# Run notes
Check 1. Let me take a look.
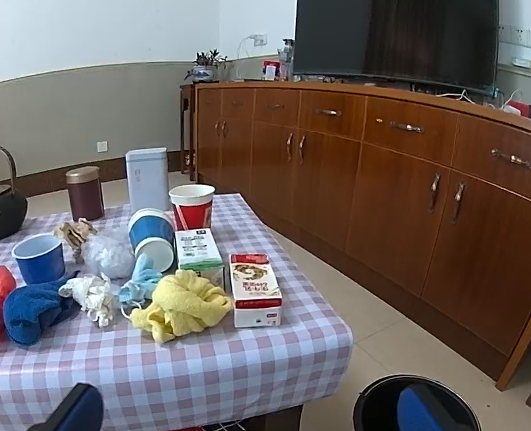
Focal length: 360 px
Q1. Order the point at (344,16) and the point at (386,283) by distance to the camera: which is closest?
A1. The point at (386,283)

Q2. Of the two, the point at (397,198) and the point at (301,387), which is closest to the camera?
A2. The point at (301,387)

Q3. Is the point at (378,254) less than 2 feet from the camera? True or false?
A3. False

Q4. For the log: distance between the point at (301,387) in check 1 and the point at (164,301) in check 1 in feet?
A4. Approximately 0.6 feet

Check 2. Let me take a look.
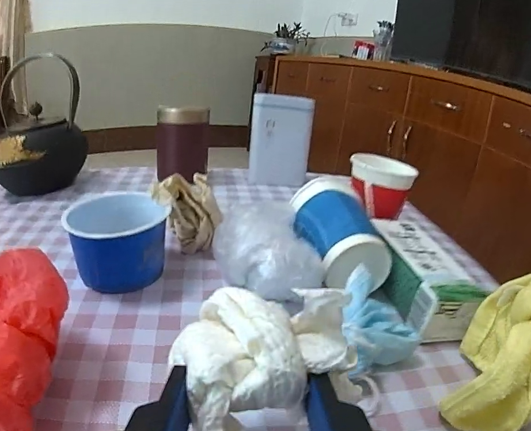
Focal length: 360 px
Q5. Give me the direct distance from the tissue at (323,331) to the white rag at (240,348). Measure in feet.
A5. Approximately 0.1 feet

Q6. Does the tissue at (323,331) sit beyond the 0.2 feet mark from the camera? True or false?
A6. True

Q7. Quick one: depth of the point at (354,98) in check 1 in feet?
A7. Approximately 4.0 feet

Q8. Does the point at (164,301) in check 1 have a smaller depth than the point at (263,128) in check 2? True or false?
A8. True

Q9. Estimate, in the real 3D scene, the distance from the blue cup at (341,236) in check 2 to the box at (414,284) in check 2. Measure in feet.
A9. Approximately 0.2 feet

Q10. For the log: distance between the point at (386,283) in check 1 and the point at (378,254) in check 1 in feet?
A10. Approximately 0.4 feet

